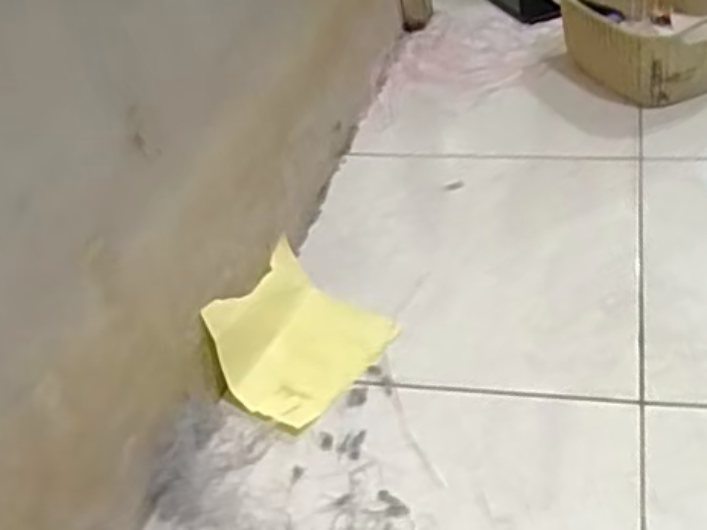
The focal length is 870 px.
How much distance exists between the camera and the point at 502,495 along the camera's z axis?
2.250 feet

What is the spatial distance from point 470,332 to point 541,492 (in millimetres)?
210

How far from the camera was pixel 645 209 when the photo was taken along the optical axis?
968 mm

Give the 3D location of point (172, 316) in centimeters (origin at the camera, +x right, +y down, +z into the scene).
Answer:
(-15.3, 4.3, 76.3)

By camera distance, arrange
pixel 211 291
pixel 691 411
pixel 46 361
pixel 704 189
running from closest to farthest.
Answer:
pixel 46 361
pixel 691 411
pixel 211 291
pixel 704 189

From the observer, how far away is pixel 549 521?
66.1 centimetres

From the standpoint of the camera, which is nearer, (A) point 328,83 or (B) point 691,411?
(B) point 691,411

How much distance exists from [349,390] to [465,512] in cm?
17.3

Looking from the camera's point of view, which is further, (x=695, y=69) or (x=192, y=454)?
(x=695, y=69)

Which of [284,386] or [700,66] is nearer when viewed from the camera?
[284,386]

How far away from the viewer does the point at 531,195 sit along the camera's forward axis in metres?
1.038

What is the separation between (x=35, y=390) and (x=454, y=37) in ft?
3.354

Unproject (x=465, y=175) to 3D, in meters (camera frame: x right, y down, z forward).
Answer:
(0.142, -0.113, 1.093)

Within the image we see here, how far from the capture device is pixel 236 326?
82.6 centimetres

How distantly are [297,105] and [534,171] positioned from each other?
314 mm

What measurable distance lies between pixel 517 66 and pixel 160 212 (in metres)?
0.786

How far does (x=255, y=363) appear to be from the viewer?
0.827 metres

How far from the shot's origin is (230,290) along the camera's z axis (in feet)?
2.747

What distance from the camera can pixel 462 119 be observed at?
1.211 metres

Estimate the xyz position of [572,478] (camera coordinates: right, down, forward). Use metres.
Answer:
(0.174, 0.170, 0.687)

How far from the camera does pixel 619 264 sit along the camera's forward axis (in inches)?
34.88

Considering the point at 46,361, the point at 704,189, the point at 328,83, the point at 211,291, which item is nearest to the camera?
the point at 46,361

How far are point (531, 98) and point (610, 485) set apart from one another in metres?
0.711
